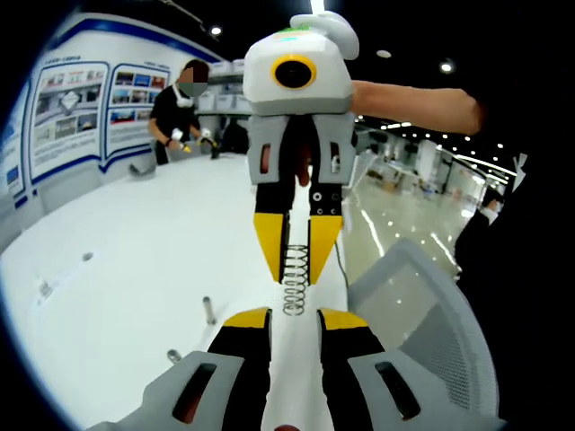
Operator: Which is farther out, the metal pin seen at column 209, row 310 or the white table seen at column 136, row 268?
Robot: The white table
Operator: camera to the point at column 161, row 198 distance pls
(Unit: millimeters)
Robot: 615 millimeters
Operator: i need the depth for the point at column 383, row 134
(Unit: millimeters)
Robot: 5144 millimeters
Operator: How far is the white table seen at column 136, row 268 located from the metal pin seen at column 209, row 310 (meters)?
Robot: 0.221 meters
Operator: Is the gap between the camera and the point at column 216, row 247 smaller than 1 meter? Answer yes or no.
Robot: Yes
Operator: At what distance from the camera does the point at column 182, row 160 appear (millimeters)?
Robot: 1304 millimeters
